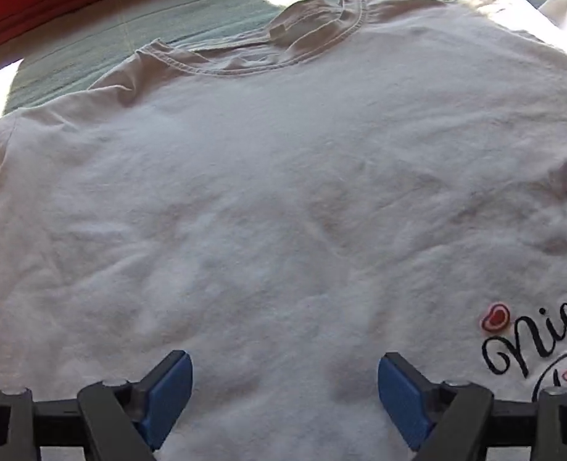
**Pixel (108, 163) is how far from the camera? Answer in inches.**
Approximately 10.3in

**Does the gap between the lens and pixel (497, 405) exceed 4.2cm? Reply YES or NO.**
YES

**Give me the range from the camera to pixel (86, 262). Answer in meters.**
Approximately 0.202m

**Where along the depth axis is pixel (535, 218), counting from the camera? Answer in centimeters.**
Approximately 19.6cm

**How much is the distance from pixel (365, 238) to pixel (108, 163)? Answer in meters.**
Approximately 0.161m

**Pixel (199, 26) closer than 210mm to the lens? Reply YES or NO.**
NO

